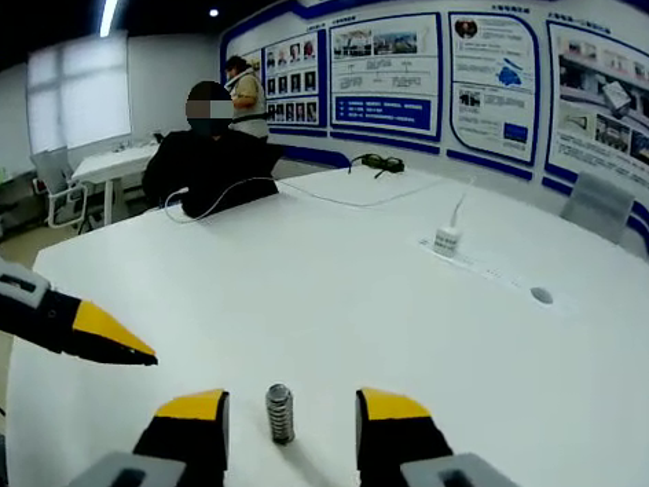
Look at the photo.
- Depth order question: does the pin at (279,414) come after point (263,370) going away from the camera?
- no
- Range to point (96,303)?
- Looking through the camera, point (96,303) is about 273 mm away.
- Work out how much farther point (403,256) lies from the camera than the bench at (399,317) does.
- The depth gap between the bench at (399,317) and the farther point (403,256) is 122 mm.
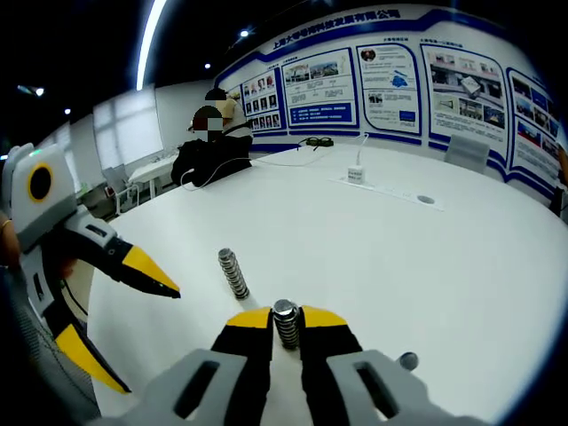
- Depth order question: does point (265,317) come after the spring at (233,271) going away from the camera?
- no
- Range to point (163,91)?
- Looking through the camera, point (163,91) is about 2908 mm away.
